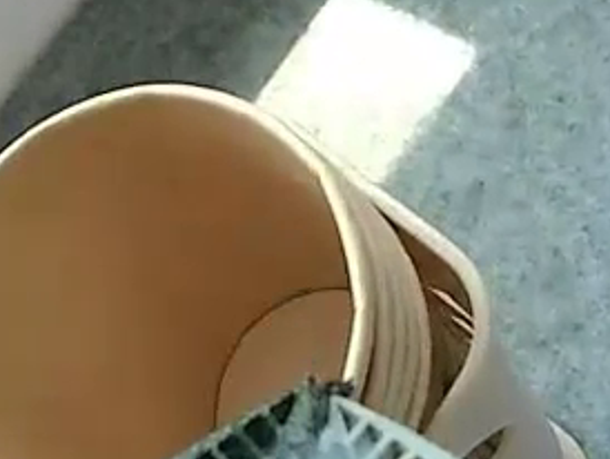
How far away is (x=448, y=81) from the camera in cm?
36.4

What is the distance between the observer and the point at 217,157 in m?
0.17

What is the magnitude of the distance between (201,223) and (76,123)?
3.5 centimetres

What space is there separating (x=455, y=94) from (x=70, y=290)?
21.0 centimetres

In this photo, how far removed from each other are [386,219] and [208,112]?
0.03 m

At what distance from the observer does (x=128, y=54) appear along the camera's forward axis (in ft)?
1.41

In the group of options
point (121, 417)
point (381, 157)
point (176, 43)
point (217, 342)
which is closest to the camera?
point (121, 417)

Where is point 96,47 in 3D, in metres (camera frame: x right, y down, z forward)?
(-0.090, -0.078, 0.440)

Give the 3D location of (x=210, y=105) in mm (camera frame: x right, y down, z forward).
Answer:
(-15, -19, 159)

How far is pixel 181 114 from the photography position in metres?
0.17

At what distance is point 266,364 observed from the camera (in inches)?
8.70

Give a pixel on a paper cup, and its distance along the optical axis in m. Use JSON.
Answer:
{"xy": [79, 301], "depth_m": 0.184}

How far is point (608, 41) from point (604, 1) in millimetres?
17

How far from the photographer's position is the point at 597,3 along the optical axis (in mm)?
353

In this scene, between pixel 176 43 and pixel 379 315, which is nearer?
pixel 379 315

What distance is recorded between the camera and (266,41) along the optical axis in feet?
1.33

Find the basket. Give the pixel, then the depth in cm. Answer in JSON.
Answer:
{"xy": [497, 370], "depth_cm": 17.0}

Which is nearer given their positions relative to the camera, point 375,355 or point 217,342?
point 375,355

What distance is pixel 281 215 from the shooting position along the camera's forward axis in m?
0.19
